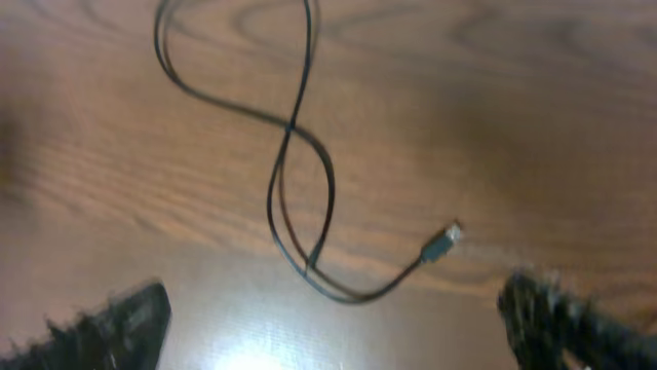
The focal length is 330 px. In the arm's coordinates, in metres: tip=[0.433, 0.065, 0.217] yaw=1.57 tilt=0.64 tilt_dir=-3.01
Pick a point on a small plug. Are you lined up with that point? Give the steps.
Small plug: pixel (443, 242)
Where the gripper would land if it went straight down: (350, 269)
Offset right in the picture ≈ 0.085 m
Offset up in the picture ≈ 0.024 m
Picture right, in the arm's axes = (cos(yaw), sin(yaw)) = (cos(1.57), sin(1.57)) = (0.001, 1.000)
Picture up, in the arm's axes = (-sin(yaw), cos(yaw)) = (-1.000, 0.001)
Move = offset right × picture right + offset up × picture up = 0.085 × (0.001, 1.000) + 0.024 × (-1.000, 0.001) = (-0.024, 0.085) m
Target = tip + move = (0.433, 0.065) + (-0.024, 0.085) = (0.409, 0.150) m
Length of the move = √((-0.024)² + 0.085²) = 0.088 m
Lined up (within 0.02 m)? 0.088 ≥ 0.02, so no
